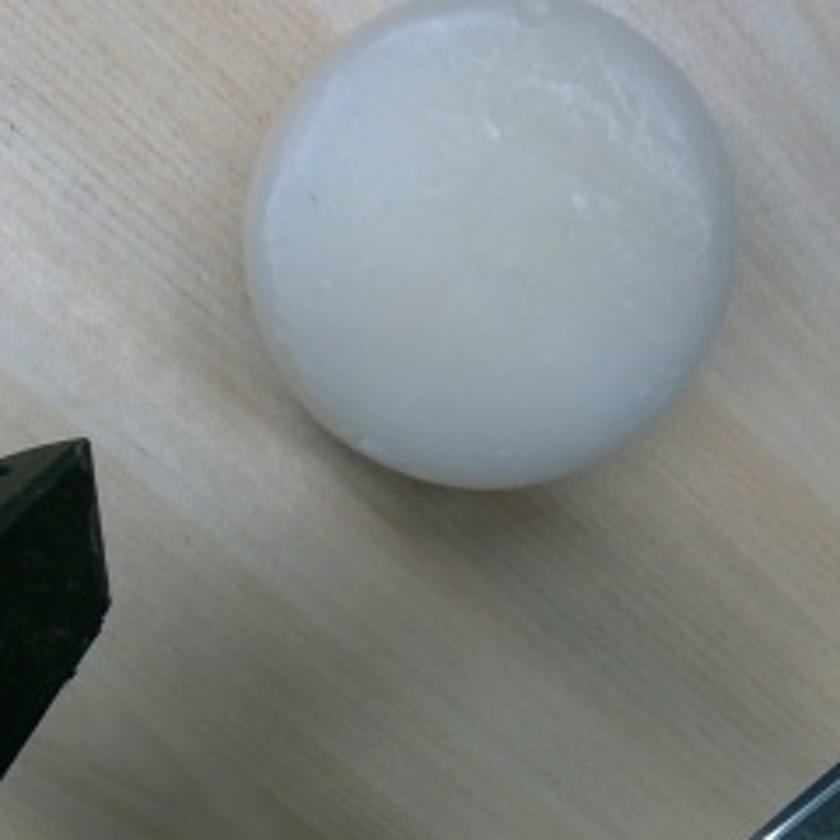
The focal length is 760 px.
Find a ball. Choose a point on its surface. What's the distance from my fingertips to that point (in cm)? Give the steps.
Where the fingertips would meet: at (464, 463), depth ~ 11.2 cm
Ball: at (491, 239), depth ~ 9.4 cm
Forward = object depth - fingertip depth = 9.4 - 11.2 = -1.8 cm
Right of the fingertips ~ 0.2 cm
Down from the fingertips ~ -2.9 cm
Straight-line distance = sqrt(forward**2 + right**2 + down**2) = sqrt((-1.8)**2 + 0.2**2 + (-2.9)**2) = 3.4 cm
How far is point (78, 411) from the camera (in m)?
0.138
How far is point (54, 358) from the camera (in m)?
0.135
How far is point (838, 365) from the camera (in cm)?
13.6
